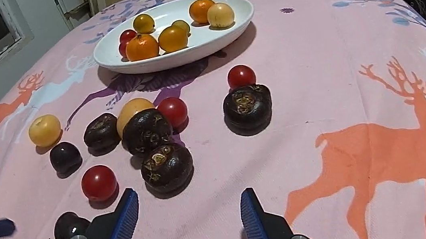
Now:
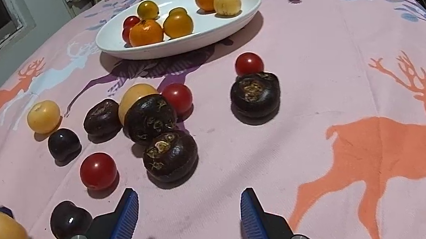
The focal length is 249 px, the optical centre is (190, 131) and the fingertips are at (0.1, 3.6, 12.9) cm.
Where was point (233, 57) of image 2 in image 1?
[226, 69]
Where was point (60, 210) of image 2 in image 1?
[63, 221]
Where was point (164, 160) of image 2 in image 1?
[160, 172]
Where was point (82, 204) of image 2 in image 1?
[84, 214]
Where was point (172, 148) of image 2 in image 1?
[168, 160]
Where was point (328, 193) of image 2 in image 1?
[318, 200]
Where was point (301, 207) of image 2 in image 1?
[291, 214]
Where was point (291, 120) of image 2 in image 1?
[283, 129]
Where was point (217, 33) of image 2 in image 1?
[210, 46]
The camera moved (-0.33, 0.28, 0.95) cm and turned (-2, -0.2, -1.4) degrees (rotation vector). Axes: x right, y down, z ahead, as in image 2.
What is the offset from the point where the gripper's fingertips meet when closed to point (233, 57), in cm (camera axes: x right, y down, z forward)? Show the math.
In image 1: (226, 69)
Lens distortion: small
With the camera's turn undone = (226, 69) rotated by (2, 0.2, 1.4) degrees = (229, 61)
Disparity in x = 229 - 233 = -4 px, too small to triangulate
Depth by eye ≈ 27.3 cm
Right of the camera ≈ 4.9 cm
Down from the camera ≈ -8.6 cm
From the fingertips = (right, down, depth) - fingertips = (4.9, -8.6, 27.3) - (0.1, 3.6, 12.9) = (4.8, -12.2, 14.4) cm
Between the fingers? no
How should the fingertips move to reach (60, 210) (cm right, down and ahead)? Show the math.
In image 1: (63, 221)
Lens distortion: too large to triangulate
Depth by eye ≈ 15.2 cm
Right of the camera ≈ -9.2 cm
Down from the camera ≈ 5.6 cm
From the fingertips = (right, down, depth) - fingertips = (-9.2, 5.6, 15.2) - (0.1, 3.6, 12.9) = (-9.3, 2.0, 2.3) cm
Between the fingers? no
